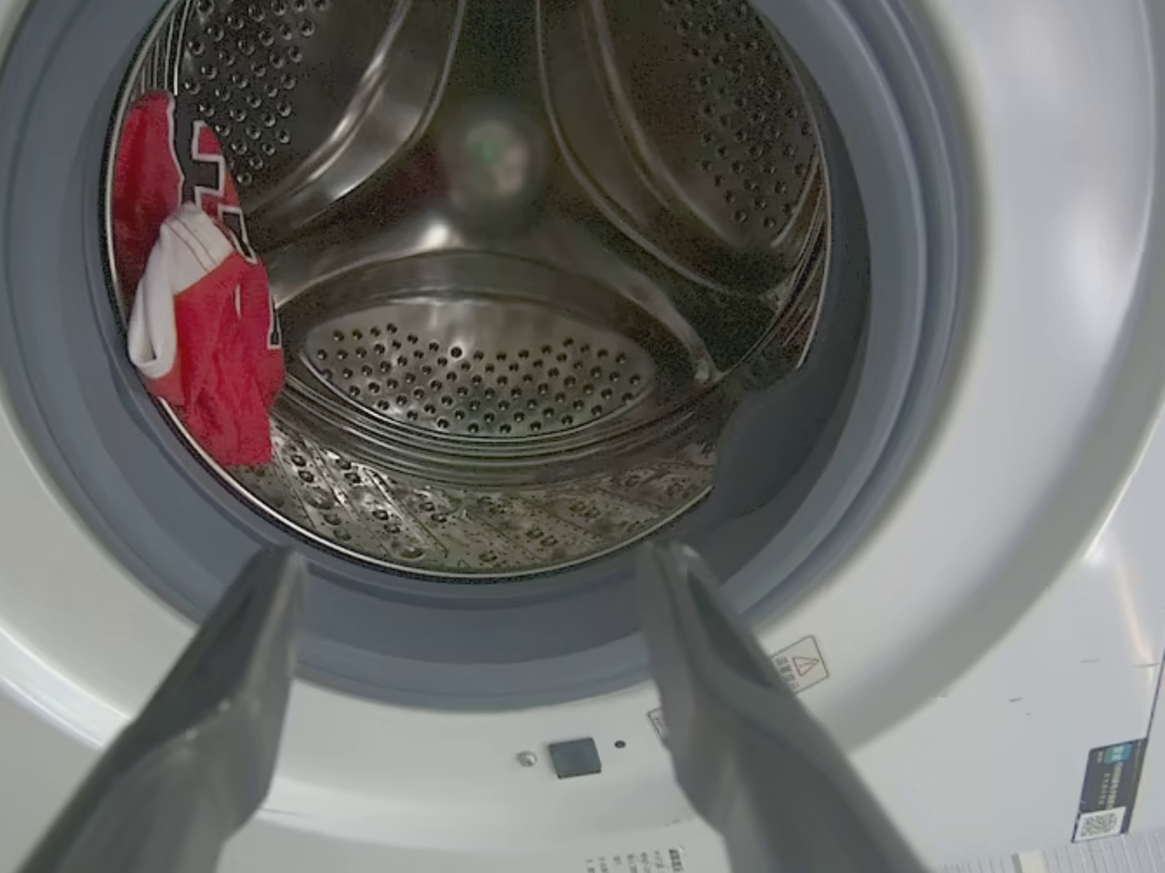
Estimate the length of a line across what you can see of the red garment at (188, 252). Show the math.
True size ≈ 18.5 cm
Endpoints: (162, 94), (224, 465)
Size in pixels = √((224 - 162)² + (465 - 94)²) = 376 px
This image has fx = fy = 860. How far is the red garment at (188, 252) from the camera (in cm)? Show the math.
Depth = focal length · true size / size in pixels = 860 · 18.5 / 376 = 42.3 cm
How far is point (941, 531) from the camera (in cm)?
34.0
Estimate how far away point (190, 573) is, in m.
0.369
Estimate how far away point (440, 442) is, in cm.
76.7
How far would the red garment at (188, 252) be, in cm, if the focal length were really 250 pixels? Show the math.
Depth = focal length · true size / size in pixels = 250 · 18.5 / 376 = 12.3 cm
